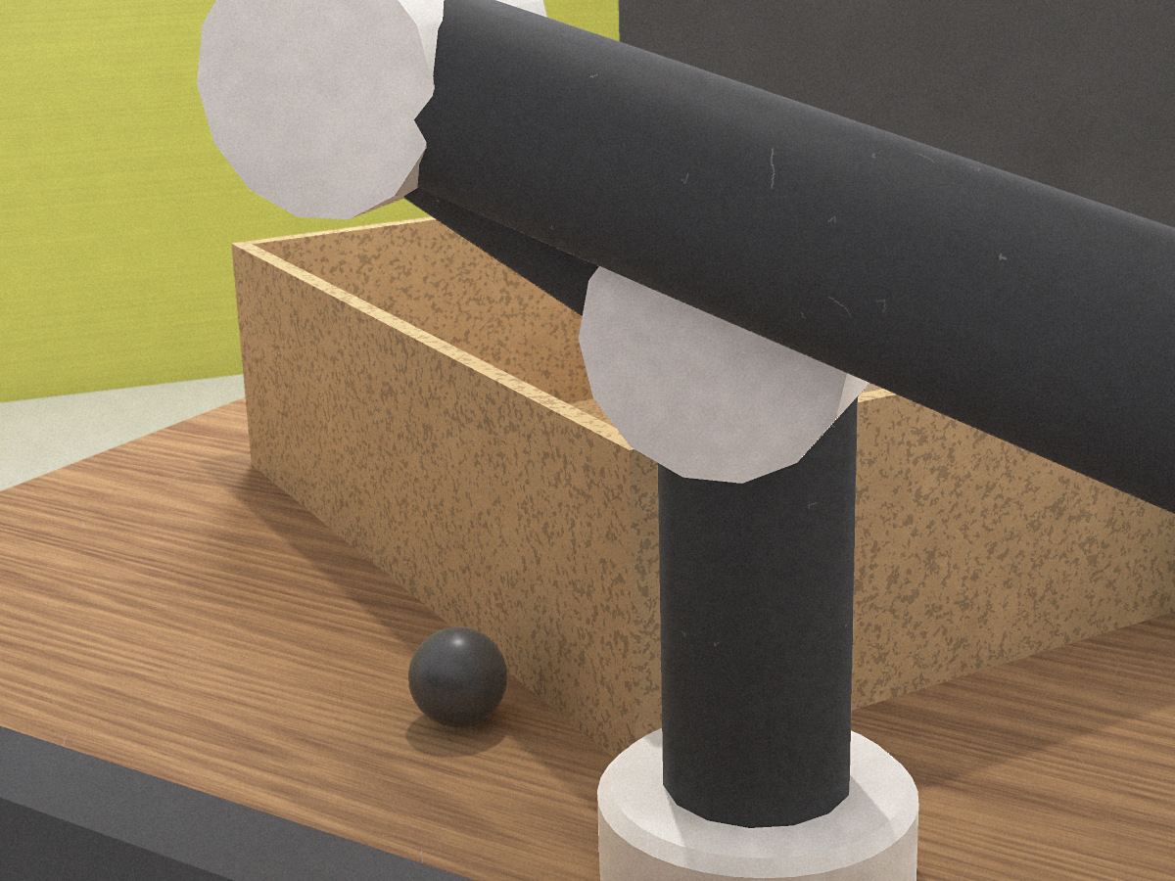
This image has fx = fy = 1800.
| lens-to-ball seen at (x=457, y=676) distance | 25 in |
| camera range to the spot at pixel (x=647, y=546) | 24 in |
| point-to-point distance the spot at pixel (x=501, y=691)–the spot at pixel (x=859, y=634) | 5 in |
